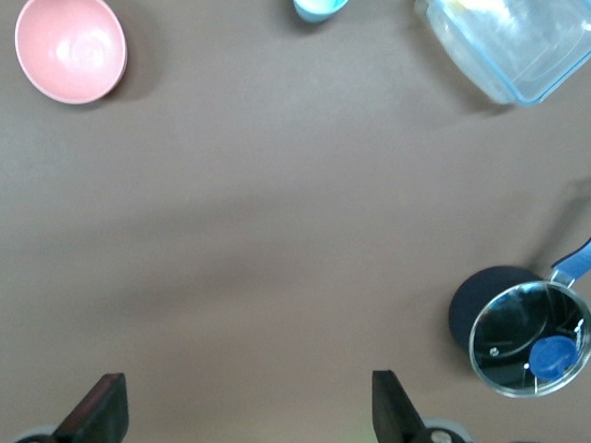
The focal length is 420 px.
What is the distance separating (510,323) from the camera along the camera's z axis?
0.604 m

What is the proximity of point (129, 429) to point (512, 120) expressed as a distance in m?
0.759

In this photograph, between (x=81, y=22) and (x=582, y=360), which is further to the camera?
(x=582, y=360)

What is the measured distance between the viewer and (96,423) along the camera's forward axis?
0.396 feet

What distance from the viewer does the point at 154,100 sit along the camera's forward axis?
56.5 centimetres

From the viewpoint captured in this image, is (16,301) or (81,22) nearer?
(81,22)

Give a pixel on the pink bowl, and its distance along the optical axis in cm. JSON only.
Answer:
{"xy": [71, 43], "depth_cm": 53.2}

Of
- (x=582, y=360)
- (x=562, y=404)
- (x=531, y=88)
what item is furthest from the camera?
(x=562, y=404)

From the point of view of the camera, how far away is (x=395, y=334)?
0.654m

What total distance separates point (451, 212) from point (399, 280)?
0.125 m

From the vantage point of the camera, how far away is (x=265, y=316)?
0.639 m

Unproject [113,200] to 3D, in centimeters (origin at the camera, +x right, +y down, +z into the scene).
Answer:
(-26.3, -3.0, 59.1)

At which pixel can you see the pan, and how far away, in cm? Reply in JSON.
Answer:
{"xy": [522, 331], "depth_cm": 61.1}

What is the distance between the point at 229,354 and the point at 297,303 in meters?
0.136

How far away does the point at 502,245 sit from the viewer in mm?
630

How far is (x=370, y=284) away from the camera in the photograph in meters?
0.635

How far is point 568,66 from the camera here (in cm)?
51.1

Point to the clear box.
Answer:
(519, 25)

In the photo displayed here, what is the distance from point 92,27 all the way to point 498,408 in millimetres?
835

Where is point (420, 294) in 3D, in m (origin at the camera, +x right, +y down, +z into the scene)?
(0.190, 0.111, 0.641)
